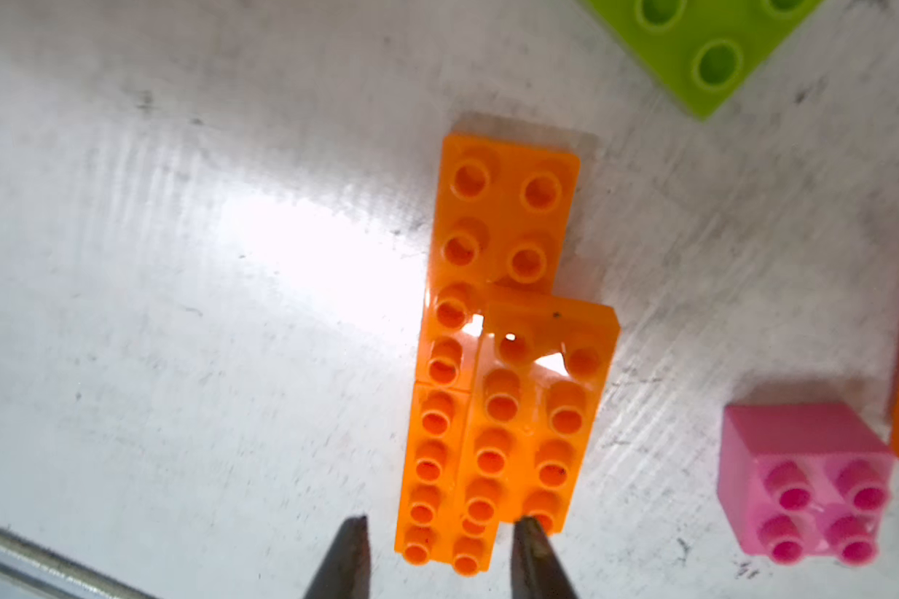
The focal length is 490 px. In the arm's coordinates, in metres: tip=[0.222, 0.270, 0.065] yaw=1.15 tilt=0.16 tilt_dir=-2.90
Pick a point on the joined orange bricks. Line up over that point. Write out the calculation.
Joined orange bricks: at (503, 389)
Spot straight below the gripper: (458, 431)
Gap right in the image ≈ 0.011 m
Gap up in the image ≈ 0.015 m
Image right, in the arm's axes = (cos(yaw), sin(yaw)) = (cos(1.15), sin(1.15)) = (0.408, 0.913)
Image up, in the arm's axes = (-sin(yaw), cos(yaw)) = (-0.913, 0.408)
Move = gap right × image right + gap up × image up = 0.011 × (0.408, 0.913) + 0.015 × (-0.913, 0.408) = (-0.009, 0.016) m
New position = tip + move = (0.222, 0.270) + (-0.009, 0.016) = (0.213, 0.286) m
Length of the move = √((-0.009)² + 0.016²) = 0.018 m
Lined up already (within 0.02 m)? 0.018 < 0.02, so yes
